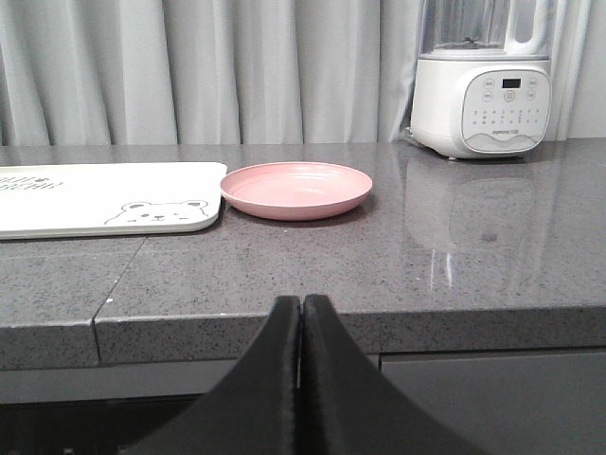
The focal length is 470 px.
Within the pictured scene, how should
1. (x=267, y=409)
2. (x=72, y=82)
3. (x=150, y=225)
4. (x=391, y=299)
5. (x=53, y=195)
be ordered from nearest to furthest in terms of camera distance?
(x=267, y=409) → (x=391, y=299) → (x=150, y=225) → (x=53, y=195) → (x=72, y=82)

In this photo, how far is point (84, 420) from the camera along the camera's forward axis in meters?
0.411

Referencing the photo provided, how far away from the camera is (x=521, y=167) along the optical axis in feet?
2.564

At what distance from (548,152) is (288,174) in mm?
523

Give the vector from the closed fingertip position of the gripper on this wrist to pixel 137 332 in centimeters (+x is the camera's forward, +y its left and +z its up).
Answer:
(24.6, 12.8, -6.3)

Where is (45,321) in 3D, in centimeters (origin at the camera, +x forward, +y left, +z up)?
(36.0, 19.5, -8.3)

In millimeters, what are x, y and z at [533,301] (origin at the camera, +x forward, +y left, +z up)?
(386, -188, -73)

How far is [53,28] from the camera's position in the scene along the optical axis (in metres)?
0.886

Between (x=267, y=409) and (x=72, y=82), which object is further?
(x=72, y=82)

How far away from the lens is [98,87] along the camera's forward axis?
91.6 centimetres

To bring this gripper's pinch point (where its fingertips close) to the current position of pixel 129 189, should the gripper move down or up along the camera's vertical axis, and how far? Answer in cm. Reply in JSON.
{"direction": "up", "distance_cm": 6.3}

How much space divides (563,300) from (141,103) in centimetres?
81.0

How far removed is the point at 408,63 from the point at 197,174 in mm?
493

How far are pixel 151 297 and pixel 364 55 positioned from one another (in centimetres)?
69.9

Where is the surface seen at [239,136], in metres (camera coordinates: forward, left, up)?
(0.969, 0.132, 0.158)

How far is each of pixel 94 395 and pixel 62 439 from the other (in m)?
0.059

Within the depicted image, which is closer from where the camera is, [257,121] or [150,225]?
[150,225]

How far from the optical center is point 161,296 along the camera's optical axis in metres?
0.394

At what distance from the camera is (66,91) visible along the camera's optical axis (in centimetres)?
92.9

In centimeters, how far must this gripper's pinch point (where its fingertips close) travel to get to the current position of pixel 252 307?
26.4

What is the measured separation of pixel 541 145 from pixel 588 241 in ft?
1.642

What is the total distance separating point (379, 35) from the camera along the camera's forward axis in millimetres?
921

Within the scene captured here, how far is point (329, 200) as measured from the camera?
1.988ft

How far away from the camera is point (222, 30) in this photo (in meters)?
0.884

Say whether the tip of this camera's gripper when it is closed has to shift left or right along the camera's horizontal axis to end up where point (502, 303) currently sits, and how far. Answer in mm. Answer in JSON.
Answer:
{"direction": "right", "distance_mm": 161}

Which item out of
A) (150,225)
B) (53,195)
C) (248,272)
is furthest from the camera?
(53,195)

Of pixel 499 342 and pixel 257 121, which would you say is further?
pixel 257 121
